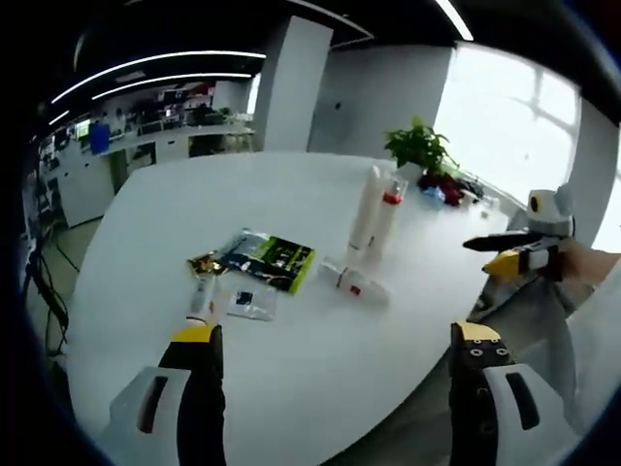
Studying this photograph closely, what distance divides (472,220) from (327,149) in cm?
291.4

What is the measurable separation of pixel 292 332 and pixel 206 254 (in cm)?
20.7

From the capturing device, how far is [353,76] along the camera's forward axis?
2.448 metres

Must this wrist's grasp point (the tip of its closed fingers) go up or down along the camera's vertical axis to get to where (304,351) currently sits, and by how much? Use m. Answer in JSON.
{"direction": "down", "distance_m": 0.085}

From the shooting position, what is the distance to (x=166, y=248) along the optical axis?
0.298 meters

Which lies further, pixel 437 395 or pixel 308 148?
pixel 308 148

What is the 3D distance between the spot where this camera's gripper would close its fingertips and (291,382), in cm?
12.9

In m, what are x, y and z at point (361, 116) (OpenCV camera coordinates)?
(0.448, -1.810, 2.605)

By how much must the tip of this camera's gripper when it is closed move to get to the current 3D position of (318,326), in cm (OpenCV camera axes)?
(-1.4, 6.5, 13.2)

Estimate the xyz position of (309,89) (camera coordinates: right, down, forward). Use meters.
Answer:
(-0.303, -2.065, 2.278)

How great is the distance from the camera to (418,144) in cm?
90.0

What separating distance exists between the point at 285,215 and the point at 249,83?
18.530ft

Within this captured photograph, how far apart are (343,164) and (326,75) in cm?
300.5

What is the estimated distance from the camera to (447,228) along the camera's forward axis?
644mm

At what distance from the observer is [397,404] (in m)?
0.173

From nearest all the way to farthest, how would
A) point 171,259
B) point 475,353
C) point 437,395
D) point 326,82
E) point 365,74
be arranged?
point 475,353
point 437,395
point 171,259
point 365,74
point 326,82

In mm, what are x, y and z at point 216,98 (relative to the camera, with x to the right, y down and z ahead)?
(-2860, -3528, 3645)

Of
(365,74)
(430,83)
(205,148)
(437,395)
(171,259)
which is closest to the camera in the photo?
(437,395)

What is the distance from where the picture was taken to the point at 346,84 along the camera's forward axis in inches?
101.61

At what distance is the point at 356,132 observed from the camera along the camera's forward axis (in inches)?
108.71

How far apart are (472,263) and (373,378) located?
45.3 cm

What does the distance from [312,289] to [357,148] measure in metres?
2.949

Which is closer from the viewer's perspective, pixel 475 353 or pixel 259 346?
pixel 475 353

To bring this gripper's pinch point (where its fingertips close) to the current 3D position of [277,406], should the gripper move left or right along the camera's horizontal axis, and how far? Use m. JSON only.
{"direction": "left", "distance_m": 0.052}

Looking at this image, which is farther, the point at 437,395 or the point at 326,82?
the point at 326,82

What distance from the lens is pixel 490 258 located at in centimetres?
53.2

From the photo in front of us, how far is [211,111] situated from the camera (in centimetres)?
284.1
